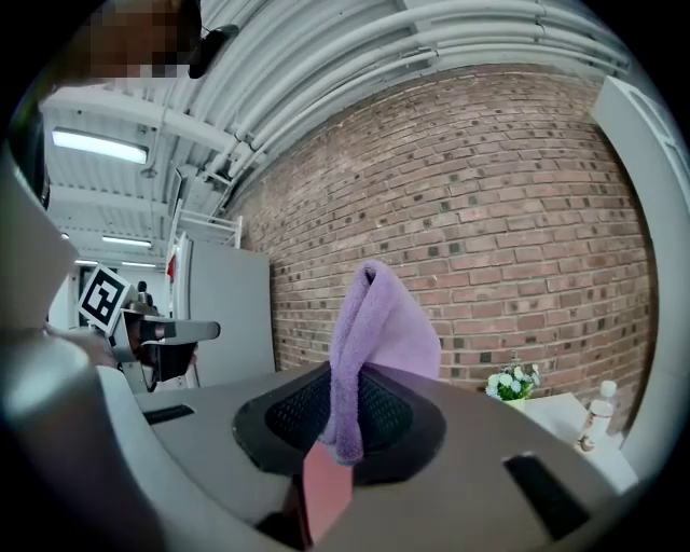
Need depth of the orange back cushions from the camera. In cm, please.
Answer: orange back cushions not visible
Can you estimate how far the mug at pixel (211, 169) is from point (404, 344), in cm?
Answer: mug not visible
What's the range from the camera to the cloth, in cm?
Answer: approx. 10.0 cm
